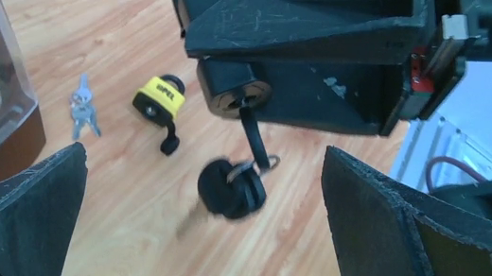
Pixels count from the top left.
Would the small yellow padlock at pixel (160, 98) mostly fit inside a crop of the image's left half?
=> yes
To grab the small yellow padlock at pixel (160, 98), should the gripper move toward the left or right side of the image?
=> left
